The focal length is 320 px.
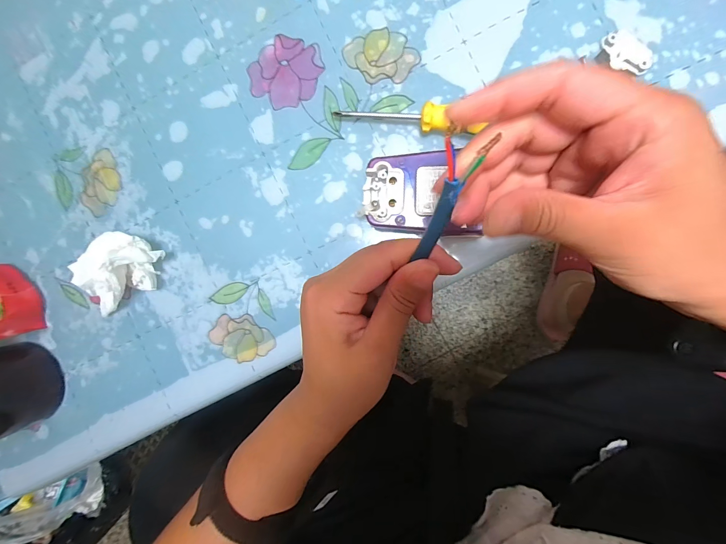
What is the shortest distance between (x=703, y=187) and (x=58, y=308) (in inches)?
18.88

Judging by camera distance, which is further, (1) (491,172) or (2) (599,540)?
(2) (599,540)

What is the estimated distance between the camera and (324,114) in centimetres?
27.9

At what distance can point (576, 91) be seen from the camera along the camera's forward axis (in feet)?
0.41

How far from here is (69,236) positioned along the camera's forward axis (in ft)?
1.04

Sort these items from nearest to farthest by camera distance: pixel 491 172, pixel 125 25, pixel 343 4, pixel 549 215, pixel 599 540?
pixel 549 215 < pixel 491 172 < pixel 599 540 < pixel 343 4 < pixel 125 25

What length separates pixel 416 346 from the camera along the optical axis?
28.02 inches

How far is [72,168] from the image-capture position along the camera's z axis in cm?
31.4

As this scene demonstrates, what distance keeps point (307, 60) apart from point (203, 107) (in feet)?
0.34

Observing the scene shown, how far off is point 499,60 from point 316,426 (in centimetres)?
30.5

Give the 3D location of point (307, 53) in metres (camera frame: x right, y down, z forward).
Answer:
(-0.049, -0.191, 0.279)

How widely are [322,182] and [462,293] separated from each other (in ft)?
1.67

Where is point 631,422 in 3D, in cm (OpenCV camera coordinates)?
(26.3, 14.7, 31.3)

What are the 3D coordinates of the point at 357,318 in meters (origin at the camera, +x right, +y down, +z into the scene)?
(-0.003, 0.026, 0.177)

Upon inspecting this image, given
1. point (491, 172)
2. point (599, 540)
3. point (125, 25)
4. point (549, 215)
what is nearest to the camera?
point (549, 215)

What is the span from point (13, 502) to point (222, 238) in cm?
74.3

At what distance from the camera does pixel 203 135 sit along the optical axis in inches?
11.53

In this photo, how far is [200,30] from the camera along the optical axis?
11.42 inches

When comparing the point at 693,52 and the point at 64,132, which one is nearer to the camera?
the point at 693,52

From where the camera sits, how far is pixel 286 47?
0.920 ft

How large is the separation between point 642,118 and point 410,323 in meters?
0.61

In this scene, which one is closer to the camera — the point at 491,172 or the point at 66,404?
the point at 491,172

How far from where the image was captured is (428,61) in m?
0.27
